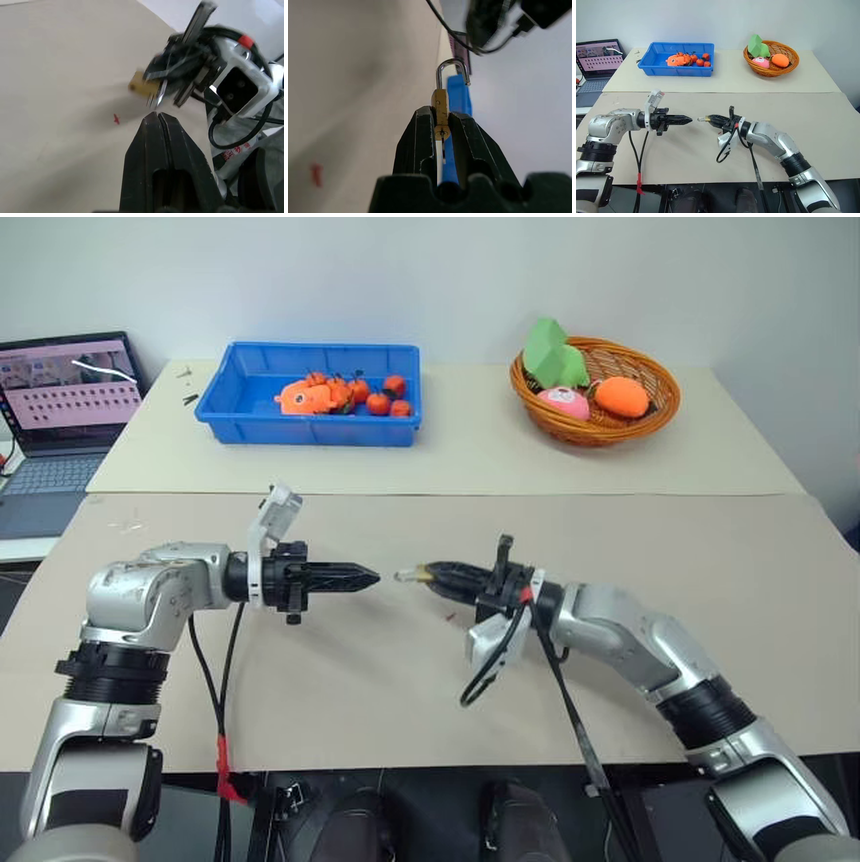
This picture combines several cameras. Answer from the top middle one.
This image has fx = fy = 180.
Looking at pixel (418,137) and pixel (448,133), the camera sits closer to pixel (418,137).
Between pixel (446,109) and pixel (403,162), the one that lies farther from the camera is pixel (446,109).
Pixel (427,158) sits 6.1cm from the camera.
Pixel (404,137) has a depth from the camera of 7.0cm.
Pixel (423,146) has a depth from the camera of 6.4cm.
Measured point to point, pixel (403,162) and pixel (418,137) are 1.1cm apart.
